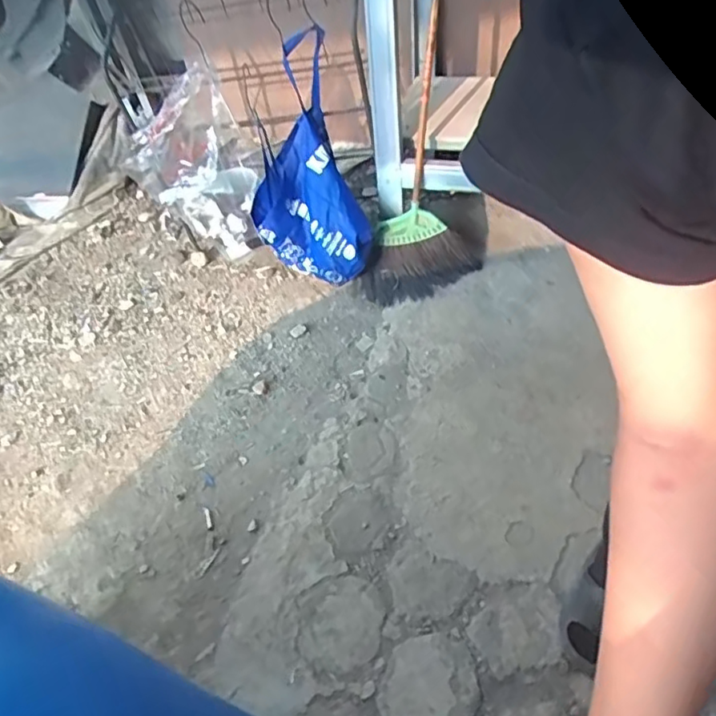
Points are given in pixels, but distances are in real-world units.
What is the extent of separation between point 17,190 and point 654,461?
8.948ft

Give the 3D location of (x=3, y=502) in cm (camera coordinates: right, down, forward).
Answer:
(-92.4, 37.7, 158.3)

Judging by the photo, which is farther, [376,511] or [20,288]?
[20,288]

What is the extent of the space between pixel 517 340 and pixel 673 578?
1.262 meters

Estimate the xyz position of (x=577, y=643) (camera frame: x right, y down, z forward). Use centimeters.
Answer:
(39.5, 51.2, 108.9)

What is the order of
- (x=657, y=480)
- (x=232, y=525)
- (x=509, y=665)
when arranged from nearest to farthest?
(x=657, y=480) < (x=509, y=665) < (x=232, y=525)

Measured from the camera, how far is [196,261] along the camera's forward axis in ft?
6.636

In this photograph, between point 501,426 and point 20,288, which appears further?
point 20,288

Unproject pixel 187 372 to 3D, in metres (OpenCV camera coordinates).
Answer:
(-0.496, 0.043, 1.762)

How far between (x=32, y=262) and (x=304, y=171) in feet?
3.696

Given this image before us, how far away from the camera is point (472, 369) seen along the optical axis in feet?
5.142

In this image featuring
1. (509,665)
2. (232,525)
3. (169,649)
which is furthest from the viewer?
(232,525)

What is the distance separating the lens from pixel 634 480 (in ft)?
1.357

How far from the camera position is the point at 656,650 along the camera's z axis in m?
0.370

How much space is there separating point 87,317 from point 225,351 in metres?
0.505

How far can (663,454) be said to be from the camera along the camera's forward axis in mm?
408

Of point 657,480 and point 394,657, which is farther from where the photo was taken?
point 394,657

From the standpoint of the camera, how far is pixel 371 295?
1.802 meters

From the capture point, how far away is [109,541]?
1441 mm

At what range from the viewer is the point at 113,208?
218.5 cm

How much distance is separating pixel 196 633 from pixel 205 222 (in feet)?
3.449

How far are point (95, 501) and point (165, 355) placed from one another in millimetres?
471

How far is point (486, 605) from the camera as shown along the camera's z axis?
120.1cm
